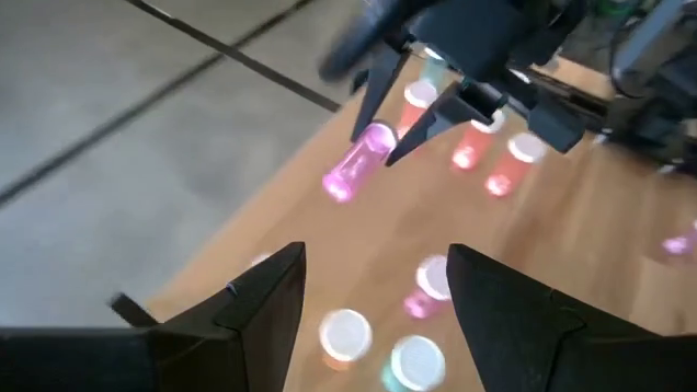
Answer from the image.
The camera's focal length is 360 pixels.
How far apart, point to point, are point (448, 318) and point (294, 114)?
A) 0.9 meters
B) 1.6 meters
B

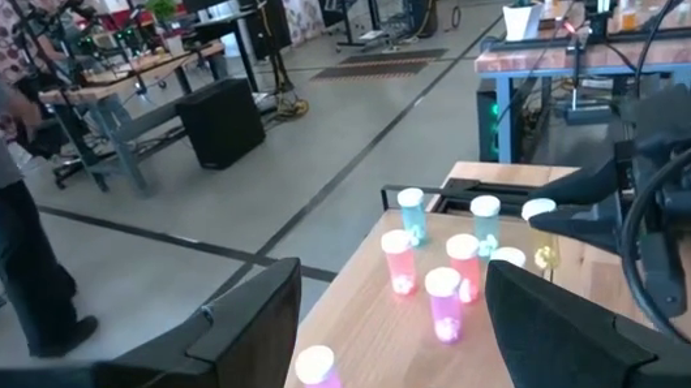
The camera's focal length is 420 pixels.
How far apart, point to point, are point (261, 31) and point (248, 17)?
A) 0.1 meters
B) 0.4 meters
C) 0.2 meters
B

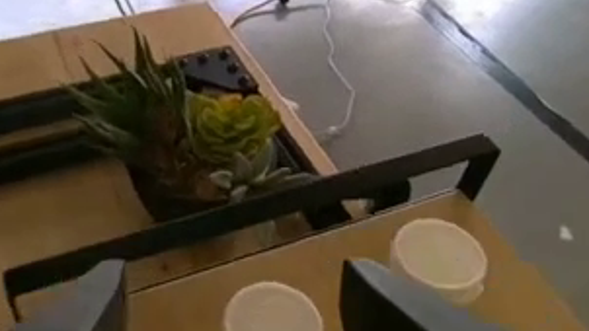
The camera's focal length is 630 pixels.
How far apart, point to point, are point (424, 115) and point (158, 285)?
A) 6.6 meters
B) 3.4 meters
C) 1.8 meters
D) 0.9 meters
C

